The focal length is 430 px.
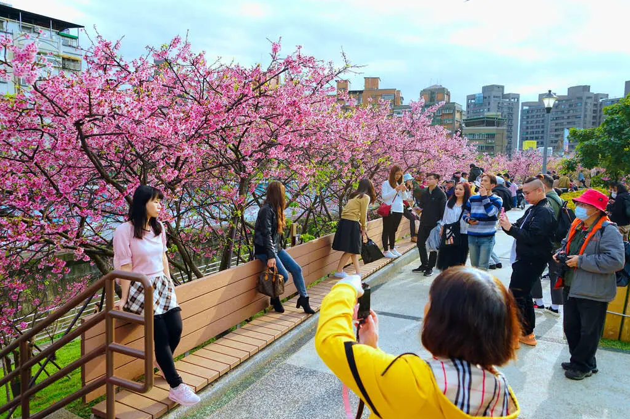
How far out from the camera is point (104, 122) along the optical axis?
3.91 m

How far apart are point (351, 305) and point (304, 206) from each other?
24.3 ft

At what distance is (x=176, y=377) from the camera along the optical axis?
337cm

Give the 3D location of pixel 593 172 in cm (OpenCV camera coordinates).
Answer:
(1728, -230, 2655)

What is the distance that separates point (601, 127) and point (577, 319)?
18604 mm

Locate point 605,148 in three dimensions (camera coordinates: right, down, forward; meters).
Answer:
(12.11, -2.55, 17.81)

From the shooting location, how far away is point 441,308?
1256 mm

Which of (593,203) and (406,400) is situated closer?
(406,400)

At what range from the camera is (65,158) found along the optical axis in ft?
14.4

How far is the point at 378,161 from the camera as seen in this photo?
33.5 ft

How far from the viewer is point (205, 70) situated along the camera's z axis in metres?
5.11

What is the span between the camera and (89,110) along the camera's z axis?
147 inches

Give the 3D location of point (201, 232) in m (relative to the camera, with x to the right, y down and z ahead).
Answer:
(-1.88, 0.39, 7.10)

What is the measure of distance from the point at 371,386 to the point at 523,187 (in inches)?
156

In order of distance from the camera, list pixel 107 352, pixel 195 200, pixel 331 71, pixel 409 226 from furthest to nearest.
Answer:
pixel 409 226, pixel 331 71, pixel 195 200, pixel 107 352

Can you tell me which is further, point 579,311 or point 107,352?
point 579,311

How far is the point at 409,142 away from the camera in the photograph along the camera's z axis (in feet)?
42.1

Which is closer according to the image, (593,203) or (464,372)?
(464,372)

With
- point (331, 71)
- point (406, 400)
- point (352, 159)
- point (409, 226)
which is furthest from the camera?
point (409, 226)

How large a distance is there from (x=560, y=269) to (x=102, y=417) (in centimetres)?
417

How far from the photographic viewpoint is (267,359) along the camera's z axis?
4.42 meters

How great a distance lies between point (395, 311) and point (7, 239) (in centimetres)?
458

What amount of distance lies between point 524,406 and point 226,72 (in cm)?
524
